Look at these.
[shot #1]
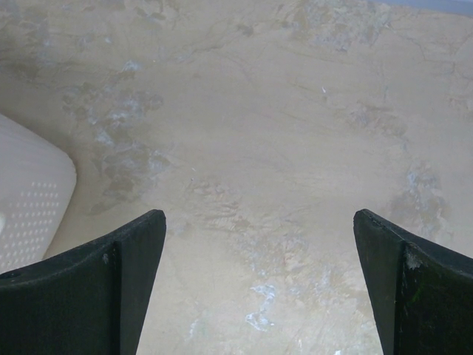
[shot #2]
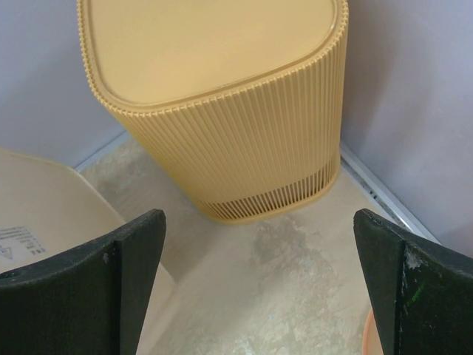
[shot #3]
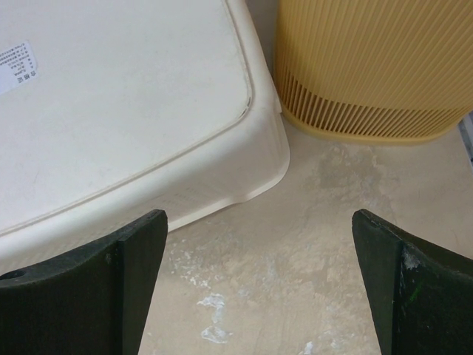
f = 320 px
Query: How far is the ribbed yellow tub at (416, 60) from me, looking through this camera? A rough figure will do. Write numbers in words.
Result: Twenty-two centimetres
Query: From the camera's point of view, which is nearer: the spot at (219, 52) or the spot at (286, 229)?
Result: The spot at (219, 52)
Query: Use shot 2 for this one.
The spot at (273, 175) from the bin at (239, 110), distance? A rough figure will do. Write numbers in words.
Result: Thirteen centimetres
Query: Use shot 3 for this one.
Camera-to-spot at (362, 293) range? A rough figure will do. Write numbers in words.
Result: Thirty-seven centimetres
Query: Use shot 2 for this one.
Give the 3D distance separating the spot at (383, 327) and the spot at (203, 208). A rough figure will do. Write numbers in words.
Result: Thirty-five centimetres
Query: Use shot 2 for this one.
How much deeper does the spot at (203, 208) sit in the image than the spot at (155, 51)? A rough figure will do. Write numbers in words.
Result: Twenty-one centimetres
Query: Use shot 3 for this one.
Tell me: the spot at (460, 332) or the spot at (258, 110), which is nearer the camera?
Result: The spot at (460, 332)
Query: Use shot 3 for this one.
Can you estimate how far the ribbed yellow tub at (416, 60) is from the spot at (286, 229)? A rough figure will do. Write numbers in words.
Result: Twenty-three centimetres
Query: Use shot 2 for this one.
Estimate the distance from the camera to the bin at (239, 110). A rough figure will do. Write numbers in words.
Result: Twenty-four centimetres
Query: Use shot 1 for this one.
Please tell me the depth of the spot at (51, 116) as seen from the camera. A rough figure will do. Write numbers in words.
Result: Forty-two centimetres
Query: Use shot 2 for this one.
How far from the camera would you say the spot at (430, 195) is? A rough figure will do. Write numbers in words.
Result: Forty-two centimetres
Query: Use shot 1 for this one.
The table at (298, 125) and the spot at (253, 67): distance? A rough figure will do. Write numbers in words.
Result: Ten centimetres
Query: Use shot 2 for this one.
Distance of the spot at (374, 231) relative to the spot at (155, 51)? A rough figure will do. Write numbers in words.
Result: Nineteen centimetres
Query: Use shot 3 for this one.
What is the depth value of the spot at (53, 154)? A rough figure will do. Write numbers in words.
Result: Twenty-three centimetres
